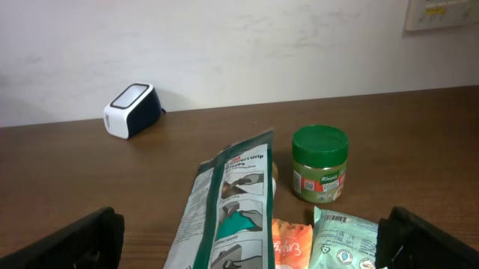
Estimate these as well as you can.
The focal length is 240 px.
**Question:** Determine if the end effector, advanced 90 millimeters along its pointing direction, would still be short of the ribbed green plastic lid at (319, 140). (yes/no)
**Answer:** Yes.

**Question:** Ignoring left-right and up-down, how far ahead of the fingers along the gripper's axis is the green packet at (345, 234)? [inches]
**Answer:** 3.9 inches.

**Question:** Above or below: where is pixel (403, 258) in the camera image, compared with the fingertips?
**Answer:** Pixel (403, 258) appears below the fingertips in the camera image.

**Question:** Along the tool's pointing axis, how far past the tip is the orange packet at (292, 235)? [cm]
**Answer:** It's 10.8 centimeters.

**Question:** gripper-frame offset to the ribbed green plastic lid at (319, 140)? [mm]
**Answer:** It's 97 millimeters to the right, 56 millimeters down and 187 millimeters forward.

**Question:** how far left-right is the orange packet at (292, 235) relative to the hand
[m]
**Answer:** 0.055 meters to the right or so.

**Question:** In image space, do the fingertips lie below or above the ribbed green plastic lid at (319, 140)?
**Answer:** In the frame, the fingertips are below the ribbed green plastic lid at (319, 140).

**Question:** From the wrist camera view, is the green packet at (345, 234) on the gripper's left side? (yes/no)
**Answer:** No.

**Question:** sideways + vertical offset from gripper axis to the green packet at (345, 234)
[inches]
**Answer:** To line the gripper up with the green packet at (345, 234) in its own frame, it should move 4.0 inches to the right and 4.4 inches down.

